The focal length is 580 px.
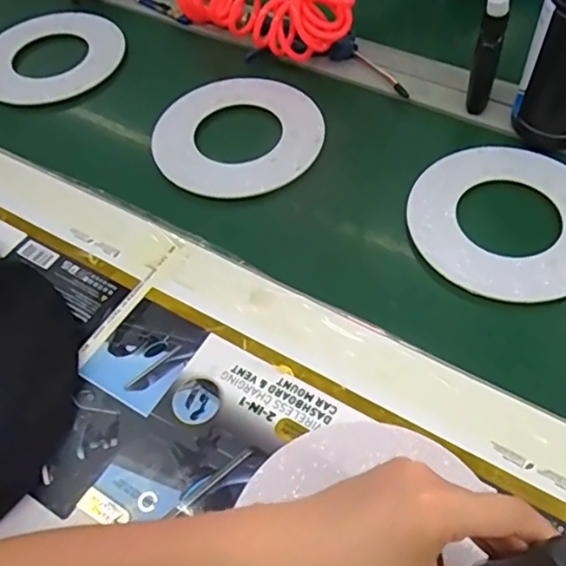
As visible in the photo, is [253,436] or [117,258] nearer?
[253,436]

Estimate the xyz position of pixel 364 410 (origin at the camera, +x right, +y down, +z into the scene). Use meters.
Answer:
(0.066, 0.104, 0.471)

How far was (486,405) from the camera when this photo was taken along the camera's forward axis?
46.1 cm

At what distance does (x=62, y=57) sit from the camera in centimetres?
77.6

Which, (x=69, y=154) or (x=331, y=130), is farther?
(x=69, y=154)

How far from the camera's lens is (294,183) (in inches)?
25.14

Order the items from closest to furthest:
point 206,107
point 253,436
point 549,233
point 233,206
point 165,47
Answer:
point 253,436, point 549,233, point 233,206, point 206,107, point 165,47

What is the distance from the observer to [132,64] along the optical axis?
0.798 m

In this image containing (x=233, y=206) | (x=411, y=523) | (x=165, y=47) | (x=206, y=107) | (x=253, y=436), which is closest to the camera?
(x=411, y=523)

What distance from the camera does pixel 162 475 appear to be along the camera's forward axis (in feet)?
1.495

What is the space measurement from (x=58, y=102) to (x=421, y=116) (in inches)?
17.89

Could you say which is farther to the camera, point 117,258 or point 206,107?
point 206,107

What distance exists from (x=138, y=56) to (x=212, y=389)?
54.3 cm

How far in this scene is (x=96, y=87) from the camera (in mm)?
760

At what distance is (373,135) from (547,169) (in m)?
0.197

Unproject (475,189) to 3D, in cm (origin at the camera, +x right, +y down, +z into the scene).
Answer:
(19.8, -9.6, 58.9)

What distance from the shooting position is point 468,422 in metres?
0.455

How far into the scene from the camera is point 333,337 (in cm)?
49.7

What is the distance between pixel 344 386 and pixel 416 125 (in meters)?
0.368

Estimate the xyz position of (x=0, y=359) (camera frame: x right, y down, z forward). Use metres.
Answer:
(-0.228, 0.062, 0.476)

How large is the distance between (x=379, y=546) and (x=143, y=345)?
12.44 inches

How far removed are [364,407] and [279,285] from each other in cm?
14.6

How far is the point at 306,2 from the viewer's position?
677 mm
